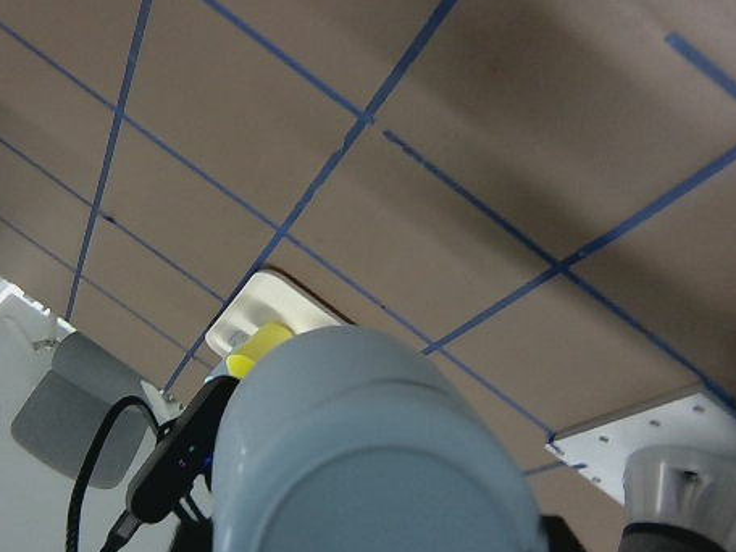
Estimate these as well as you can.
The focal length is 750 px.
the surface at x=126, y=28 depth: 0.759 m
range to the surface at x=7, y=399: 2.291 m
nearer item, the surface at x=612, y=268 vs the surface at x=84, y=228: The surface at x=612, y=268
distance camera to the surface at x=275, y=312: 1.045 m
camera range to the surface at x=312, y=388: 0.156 m
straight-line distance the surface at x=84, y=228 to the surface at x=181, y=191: 0.283 m
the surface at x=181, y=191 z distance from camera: 0.935 m
